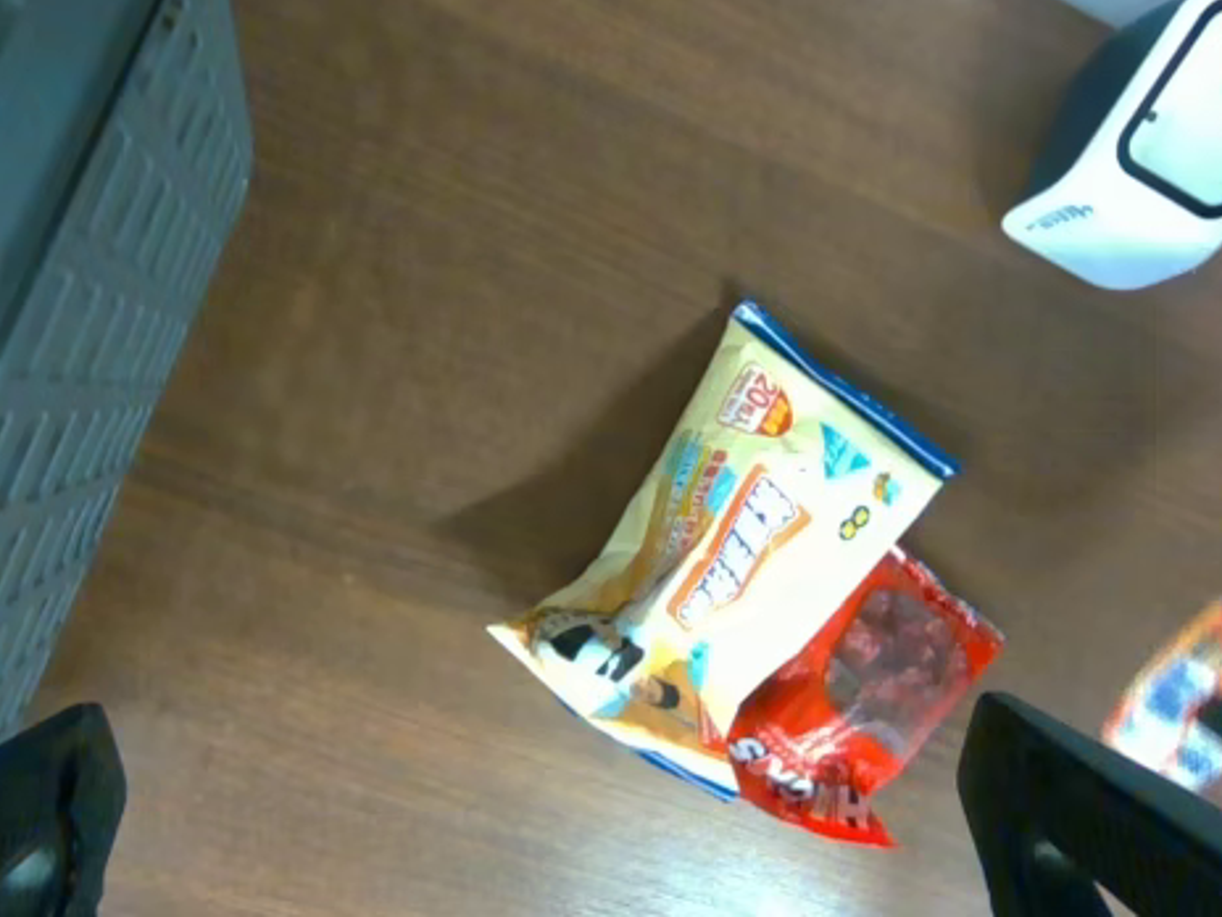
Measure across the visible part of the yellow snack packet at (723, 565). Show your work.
Physical span ≈ 20.6 cm
Opposite edges: (601, 725), (858, 391)
Span in pixels = √((858 − 601)² + (725 − 391)²) = 421 px
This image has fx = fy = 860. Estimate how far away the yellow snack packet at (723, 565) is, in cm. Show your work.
Distance from the camera = focal length × physical span / span in pixels = 860 × 20.6 / 421 = 42.1 cm
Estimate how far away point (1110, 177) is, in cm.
40.8
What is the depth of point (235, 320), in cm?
41.1
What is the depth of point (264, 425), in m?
0.414
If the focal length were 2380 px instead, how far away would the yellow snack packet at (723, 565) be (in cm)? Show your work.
Distance from the camera = focal length × physical span / span in pixels = 2380 × 20.6 / 421 = 116.5 cm
